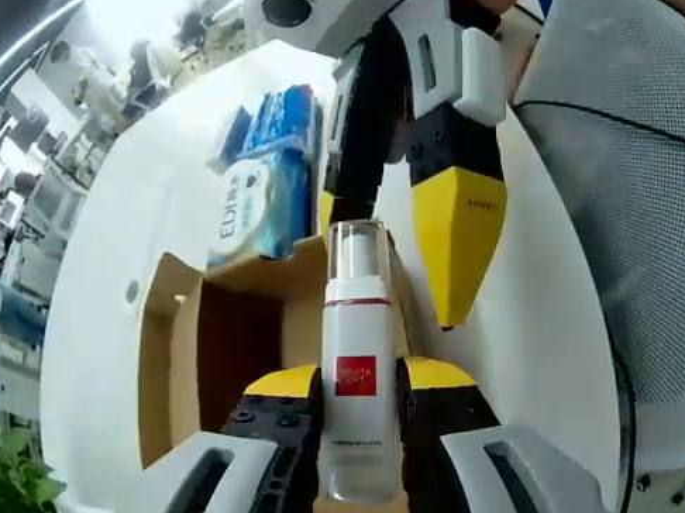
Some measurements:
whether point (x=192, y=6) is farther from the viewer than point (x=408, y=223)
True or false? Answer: true
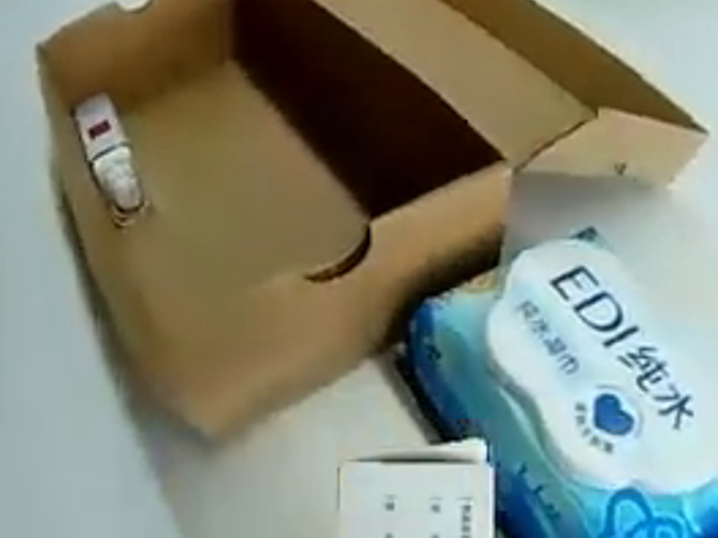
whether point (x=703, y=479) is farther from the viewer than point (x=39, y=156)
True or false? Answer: false
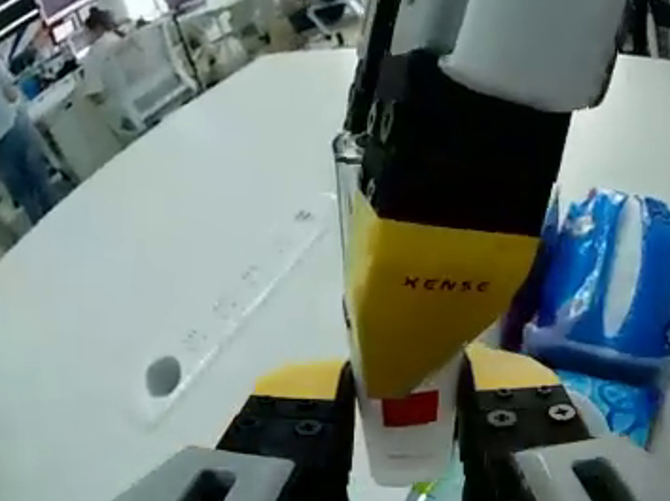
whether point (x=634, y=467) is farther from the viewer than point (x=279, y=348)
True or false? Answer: false
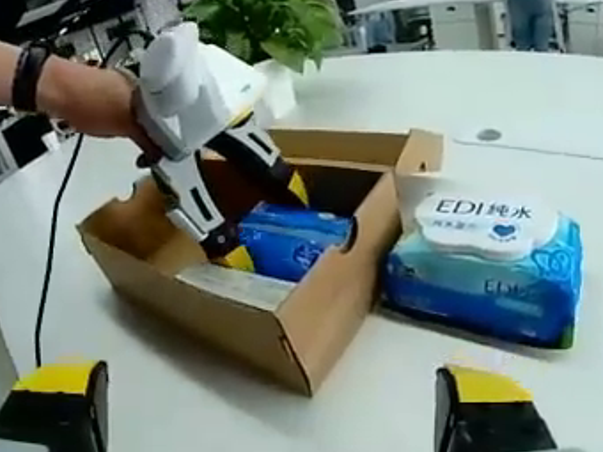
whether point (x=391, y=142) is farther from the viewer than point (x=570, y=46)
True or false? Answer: false
